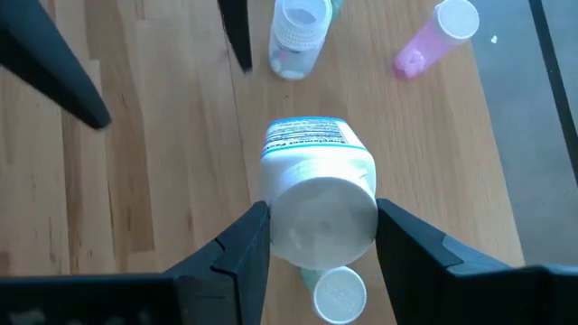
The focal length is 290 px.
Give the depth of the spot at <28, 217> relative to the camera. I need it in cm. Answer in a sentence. The spot at <28, 217> is at a depth of 30.6 cm.
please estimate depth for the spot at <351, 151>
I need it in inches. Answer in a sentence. The spot at <351, 151> lies at roughly 4.2 in from the camera.
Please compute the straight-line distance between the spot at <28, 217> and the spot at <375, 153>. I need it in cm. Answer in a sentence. The distance separating the spot at <28, 217> and the spot at <375, 153> is roughly 35.8 cm.
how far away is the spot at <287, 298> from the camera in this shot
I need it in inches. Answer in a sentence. The spot at <287, 298> is at a depth of 7.6 in.
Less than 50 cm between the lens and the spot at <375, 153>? yes
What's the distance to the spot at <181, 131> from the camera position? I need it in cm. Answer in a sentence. The estimated depth of the spot at <181, 131> from the camera is 33.7 cm.
